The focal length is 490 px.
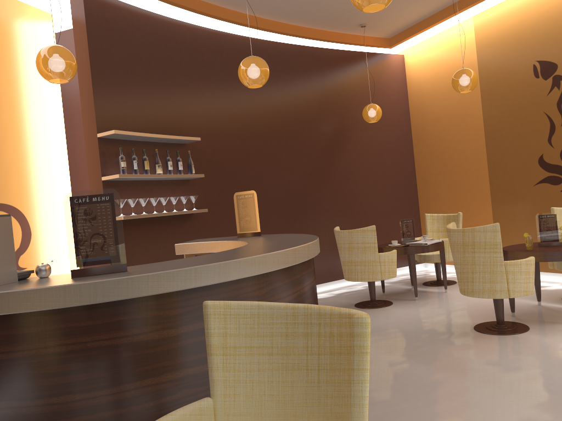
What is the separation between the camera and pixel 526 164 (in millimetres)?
6682

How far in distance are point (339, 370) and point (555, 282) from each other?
5890mm

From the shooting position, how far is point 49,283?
2.19 metres

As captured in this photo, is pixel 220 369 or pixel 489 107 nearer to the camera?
pixel 220 369

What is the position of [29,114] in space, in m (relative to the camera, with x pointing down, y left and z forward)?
(-1.02, 2.66, 5.15)

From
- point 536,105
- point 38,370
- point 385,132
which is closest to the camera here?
point 38,370

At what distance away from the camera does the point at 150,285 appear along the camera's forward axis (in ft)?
7.21

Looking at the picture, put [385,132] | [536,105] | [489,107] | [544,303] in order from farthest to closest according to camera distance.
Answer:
[385,132]
[489,107]
[536,105]
[544,303]

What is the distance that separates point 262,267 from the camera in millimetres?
2557

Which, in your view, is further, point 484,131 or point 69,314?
point 484,131

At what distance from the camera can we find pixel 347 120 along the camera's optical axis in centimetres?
793

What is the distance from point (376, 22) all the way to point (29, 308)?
679 centimetres

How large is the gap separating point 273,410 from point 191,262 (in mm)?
997

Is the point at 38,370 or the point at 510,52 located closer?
the point at 38,370

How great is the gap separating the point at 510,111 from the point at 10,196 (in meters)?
6.36

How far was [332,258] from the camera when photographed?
301 inches

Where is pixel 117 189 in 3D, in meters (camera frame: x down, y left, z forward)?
(-0.22, 1.73, 5.15)

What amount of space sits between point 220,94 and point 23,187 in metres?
2.72

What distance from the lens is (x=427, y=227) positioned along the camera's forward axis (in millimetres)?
7420

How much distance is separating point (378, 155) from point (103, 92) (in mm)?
4708

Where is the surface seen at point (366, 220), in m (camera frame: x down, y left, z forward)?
(0.16, -1.42, 8.04)

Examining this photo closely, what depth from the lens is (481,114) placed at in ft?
23.8

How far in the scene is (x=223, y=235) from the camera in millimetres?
6381
